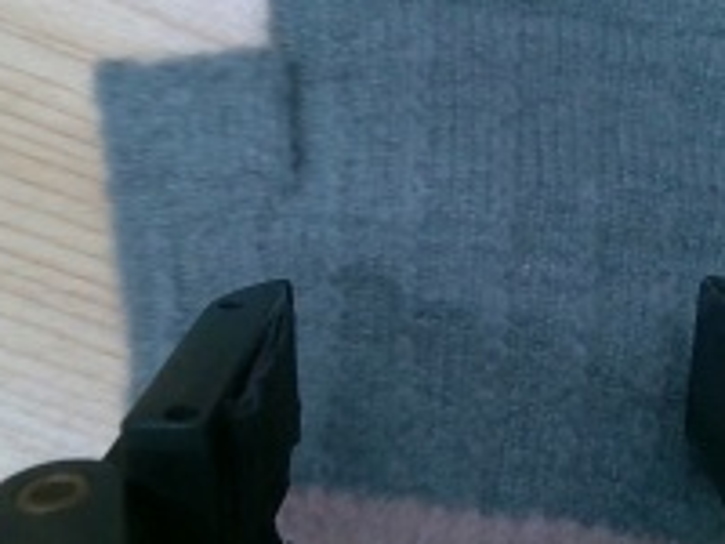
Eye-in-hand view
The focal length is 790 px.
What is the distance between the camera and the point at column 665, row 404 (m)? Round it.
0.10 m
Distance, the point at column 545, row 462 to the point at column 161, row 418 (m)? Round it.
0.05 m
Compute the depth of the point at column 708, row 117 in camera coordinates. Use m. Round it.
0.12 m
How far apart, point to point, are the point at column 585, row 313 and the point at column 70, row 437 (m)? Round it.
0.08 m
How far back is the point at column 585, row 313 relative to the point at column 161, row 418, as seen by the camera (m)? Round it.
0.03 m
For this image, is the point at column 96, row 77 less than 0.063 m away from the camera? Answer yes or no.
No
Who's farther from the camera here, the point at column 545, row 462 or the point at column 70, row 437?
The point at column 70, row 437
